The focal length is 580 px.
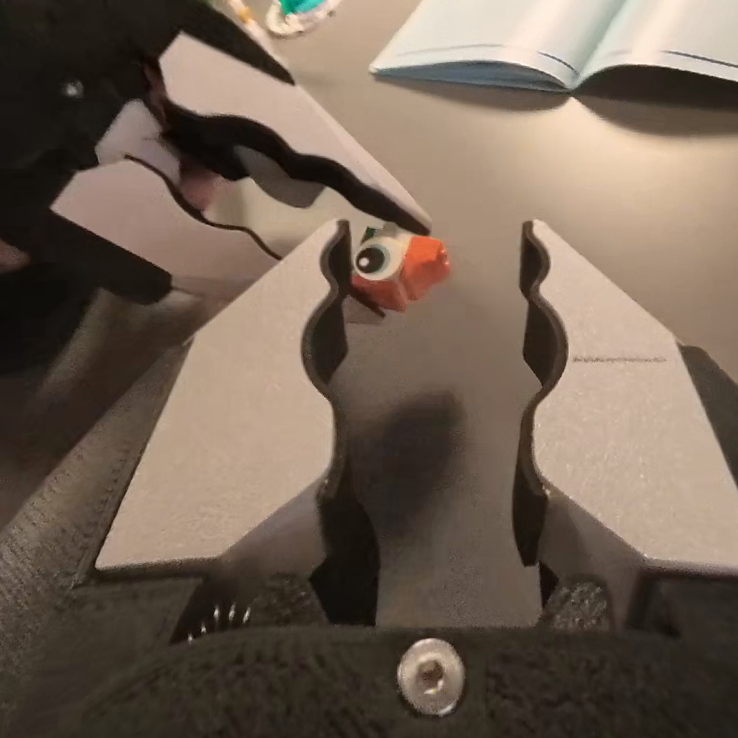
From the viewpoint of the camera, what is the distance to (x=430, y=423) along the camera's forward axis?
0.198 metres

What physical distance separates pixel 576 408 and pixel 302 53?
346 mm

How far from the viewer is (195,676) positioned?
0.189ft

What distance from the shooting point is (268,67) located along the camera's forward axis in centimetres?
18.0

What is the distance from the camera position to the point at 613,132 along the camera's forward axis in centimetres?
20.8

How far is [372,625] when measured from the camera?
0.598 feet

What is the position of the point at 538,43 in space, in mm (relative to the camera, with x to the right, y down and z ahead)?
(76, -146, 231)

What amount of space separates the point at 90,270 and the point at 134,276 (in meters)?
0.012

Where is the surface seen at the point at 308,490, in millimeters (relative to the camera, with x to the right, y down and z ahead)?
(-7, 14, 75)

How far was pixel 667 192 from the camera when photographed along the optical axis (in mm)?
186

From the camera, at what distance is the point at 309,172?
189 mm

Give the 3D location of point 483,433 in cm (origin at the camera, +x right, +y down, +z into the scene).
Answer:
(3.8, 1.9, 18.7)

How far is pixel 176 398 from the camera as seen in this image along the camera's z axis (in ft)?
0.295

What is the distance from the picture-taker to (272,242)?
0.919 feet
